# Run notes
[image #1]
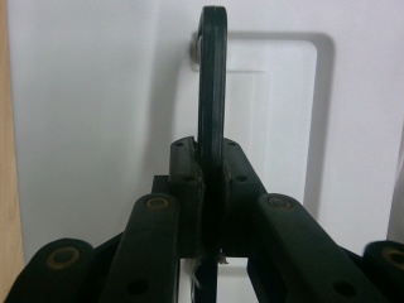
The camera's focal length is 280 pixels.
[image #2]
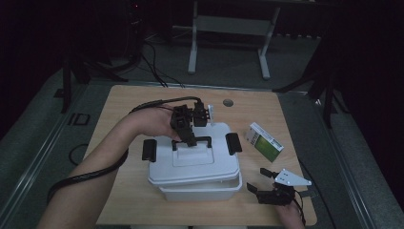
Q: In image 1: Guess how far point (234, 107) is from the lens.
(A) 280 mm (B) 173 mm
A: B
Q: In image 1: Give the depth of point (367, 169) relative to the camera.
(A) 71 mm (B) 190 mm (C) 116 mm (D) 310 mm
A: B
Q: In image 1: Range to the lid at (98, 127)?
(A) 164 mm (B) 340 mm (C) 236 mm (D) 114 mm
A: A
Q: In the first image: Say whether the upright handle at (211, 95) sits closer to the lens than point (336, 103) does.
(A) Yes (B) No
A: A
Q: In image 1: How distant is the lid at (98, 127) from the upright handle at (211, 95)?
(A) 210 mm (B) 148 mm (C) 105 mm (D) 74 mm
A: C
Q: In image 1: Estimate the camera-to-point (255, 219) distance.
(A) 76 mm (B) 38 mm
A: A
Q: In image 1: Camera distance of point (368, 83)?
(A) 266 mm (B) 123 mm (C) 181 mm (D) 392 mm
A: C
